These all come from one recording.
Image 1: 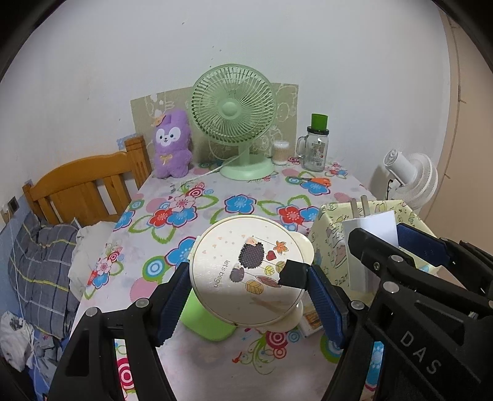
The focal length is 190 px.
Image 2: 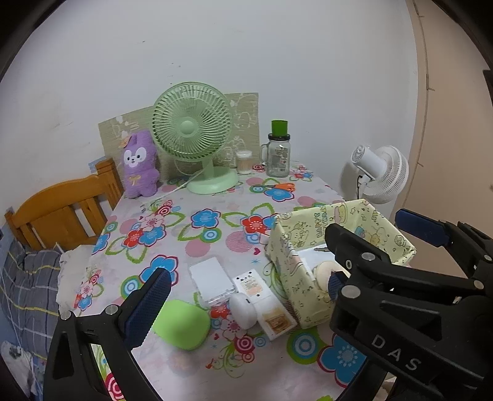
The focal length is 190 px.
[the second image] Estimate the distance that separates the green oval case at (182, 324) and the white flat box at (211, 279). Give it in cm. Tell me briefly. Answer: Roughly 8.6 cm in a straight line.
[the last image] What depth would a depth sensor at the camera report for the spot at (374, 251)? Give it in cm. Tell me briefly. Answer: About 7.6 cm from the camera.
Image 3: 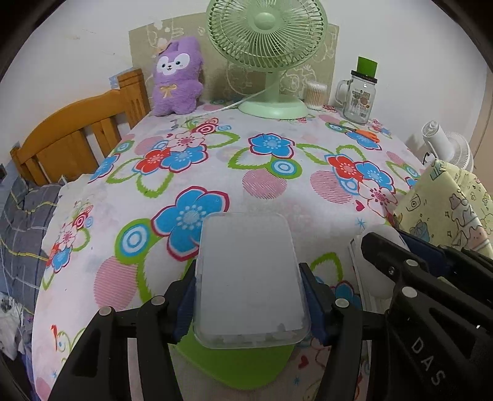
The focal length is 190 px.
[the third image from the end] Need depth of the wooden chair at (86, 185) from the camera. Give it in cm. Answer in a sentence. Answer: It's about 60.2 cm away.
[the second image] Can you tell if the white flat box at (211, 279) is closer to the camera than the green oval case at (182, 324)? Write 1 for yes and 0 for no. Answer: 0
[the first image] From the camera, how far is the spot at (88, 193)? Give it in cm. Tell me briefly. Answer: Depth: 62.6 cm.
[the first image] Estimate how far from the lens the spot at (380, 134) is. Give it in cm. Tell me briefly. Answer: Roughly 65.9 cm from the viewpoint.
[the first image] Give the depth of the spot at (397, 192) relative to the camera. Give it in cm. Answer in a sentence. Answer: It's roughly 65.4 cm from the lens.
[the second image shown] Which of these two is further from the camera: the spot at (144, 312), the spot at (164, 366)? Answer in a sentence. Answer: It's the spot at (164, 366).
